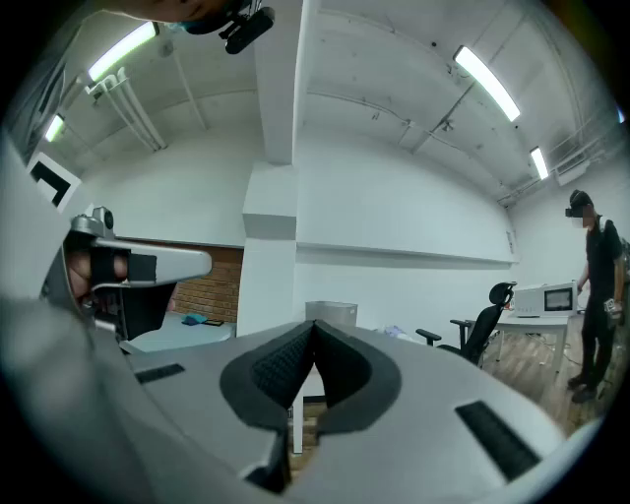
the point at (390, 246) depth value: 1.29 meters
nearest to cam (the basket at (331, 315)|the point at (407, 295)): The basket at (331, 315)
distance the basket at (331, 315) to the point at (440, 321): 1.47 meters
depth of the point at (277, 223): 1.06 meters
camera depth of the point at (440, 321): 1.34 meters
